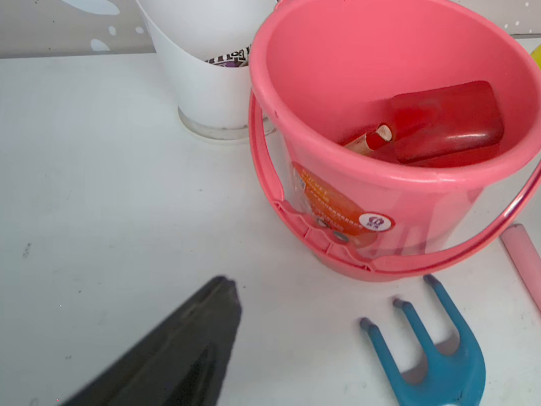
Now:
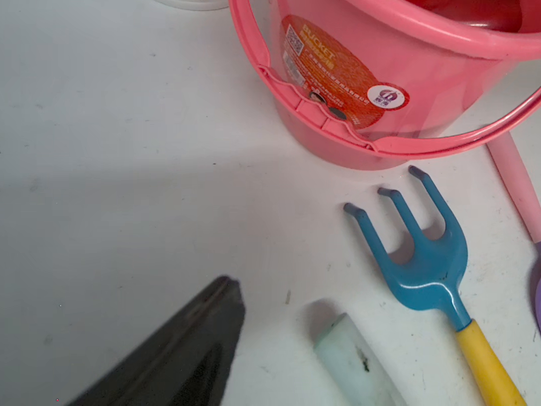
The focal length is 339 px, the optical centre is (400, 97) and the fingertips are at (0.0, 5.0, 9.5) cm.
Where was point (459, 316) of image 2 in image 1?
out of view
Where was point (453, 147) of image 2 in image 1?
[444, 261]
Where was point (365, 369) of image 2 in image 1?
out of view
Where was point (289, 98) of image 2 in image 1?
[299, 226]
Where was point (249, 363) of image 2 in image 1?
out of view
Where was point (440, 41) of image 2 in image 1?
[395, 185]
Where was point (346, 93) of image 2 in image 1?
[343, 220]
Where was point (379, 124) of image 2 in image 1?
[380, 242]
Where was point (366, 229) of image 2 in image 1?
[380, 347]
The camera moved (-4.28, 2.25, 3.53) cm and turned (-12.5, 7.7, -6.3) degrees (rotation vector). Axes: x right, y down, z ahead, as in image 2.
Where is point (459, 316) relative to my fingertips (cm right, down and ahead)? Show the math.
Match in image 1: out of view, so can't triangulate
Depth ≈ 23.0 cm
Right of the camera ≈ 4.0 cm
Down from the camera ≈ 13.9 cm
Offset = (right, down, depth) − fingertips = (4.0, 13.9, 23.0) − (0.0, 5.0, 9.5) = (4.0, 8.9, 13.5) cm
Between the fingers? no
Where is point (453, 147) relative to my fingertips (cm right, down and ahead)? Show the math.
Match in image 1: (444, 261)
Lens distortion: small
With the camera's turn undone = (444, 261) rotated by (12.5, -7.7, 6.3) degrees = (384, 178)
Shift in x = 384 − 453 = -69 px
Pixels from centre = 384 − 400 = -16 px
Depth = (focal length × move right − pixels from centre × move ahead) ÷ shift = (339 × (-4.28) − (-16) × 3.53) ÷ (-69) = (-1450.92 − (-56.48)) ÷ (-69) = -1394.44 ÷ (-69) = 20.2 cm
Right of the camera ≈ 3.1 cm
Down from the camera ≈ 2.8 cm
Offset = (right, down, depth) − fingertips = (3.1, 2.8, 20.2) − (0.0, 5.0, 9.5) = (3.1, -2.2, 10.7) cm
Between the fingers? no
